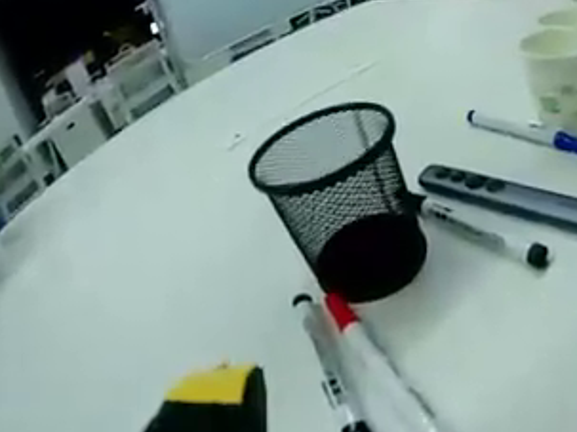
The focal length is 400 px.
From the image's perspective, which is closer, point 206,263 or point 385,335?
point 385,335

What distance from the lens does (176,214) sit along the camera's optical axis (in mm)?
482

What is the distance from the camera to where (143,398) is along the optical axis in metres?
0.27

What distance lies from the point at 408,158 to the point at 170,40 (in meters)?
1.12

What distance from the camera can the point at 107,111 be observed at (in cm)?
334.6

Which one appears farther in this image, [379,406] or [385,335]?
[385,335]

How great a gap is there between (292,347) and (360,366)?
0.167 ft

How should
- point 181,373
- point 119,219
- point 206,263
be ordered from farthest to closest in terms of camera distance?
point 119,219
point 206,263
point 181,373

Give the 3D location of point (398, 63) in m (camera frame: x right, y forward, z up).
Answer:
(0.162, 0.573, 0.236)

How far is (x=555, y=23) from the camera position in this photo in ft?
0.97

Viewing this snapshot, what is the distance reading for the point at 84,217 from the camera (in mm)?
644

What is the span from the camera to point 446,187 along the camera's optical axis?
28.0cm

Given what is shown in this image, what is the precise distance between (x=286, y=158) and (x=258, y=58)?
0.87 meters

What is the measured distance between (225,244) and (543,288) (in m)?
0.28

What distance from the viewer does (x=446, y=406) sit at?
0.17 metres

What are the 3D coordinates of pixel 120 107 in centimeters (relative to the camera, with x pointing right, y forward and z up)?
(-150.5, 318.3, 85.1)

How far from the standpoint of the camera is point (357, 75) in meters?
0.60

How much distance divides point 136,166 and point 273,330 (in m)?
0.56

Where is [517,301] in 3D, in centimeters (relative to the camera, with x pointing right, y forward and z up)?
(12.3, 19.4, -5.1)

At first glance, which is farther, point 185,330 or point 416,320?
point 185,330

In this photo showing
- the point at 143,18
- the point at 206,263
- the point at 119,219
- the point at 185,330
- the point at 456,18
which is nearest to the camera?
the point at 185,330

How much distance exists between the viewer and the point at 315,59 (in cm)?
77.2

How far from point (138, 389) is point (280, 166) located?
8.07 inches
